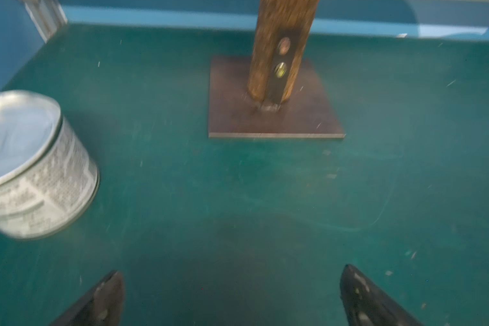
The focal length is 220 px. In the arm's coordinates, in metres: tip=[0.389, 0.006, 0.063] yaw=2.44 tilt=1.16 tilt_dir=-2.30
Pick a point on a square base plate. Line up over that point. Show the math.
Square base plate: pixel (276, 120)
Going straight down, the gripper lands at: (225, 294)
Error right in the picture ~ 0.052 m
Error up in the picture ~ 0.143 m
Picture right, in the arm's axes = (cos(yaw), sin(yaw)) = (cos(2.44), sin(2.44)) = (-0.764, 0.645)
Picture up, in the arm's axes = (-sin(yaw), cos(yaw)) = (-0.645, -0.764)
Move = error right * picture right + error up * picture up = 0.052 * (-0.764, 0.645) + 0.143 * (-0.645, -0.764) = (-0.132, -0.076) m
New position = tip + move = (0.389, 0.006) + (-0.132, -0.076) = (0.257, -0.070) m
Distance to move = sqrt((-0.132)**2 + (-0.076)**2) = 0.152 m
Lined up already (within 0.02 m)? 0.152 >= 0.02, so no
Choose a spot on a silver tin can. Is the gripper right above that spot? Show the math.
Silver tin can: pixel (8, 163)
Going straight down, the gripper lands at: (225, 294)
Error right in the picture ~ -0.126 m
Error up in the picture ~ 0.052 m
Picture right, in the arm's axes = (cos(yaw), sin(yaw)) = (cos(2.44), sin(2.44)) = (-0.764, 0.645)
Picture up, in the arm's axes = (-sin(yaw), cos(yaw)) = (-0.645, -0.764)
Move = error right * picture right + error up * picture up = -0.126 * (-0.764, 0.645) + 0.052 * (-0.645, -0.764) = (0.063, -0.121) m
New position = tip + move = (0.389, 0.006) + (0.063, -0.121) = (0.452, -0.115) m
Distance to move = sqrt(0.063**2 + (-0.121)**2) = 0.136 m
Lined up (within 0.02 m)? 0.136 >= 0.02, so no
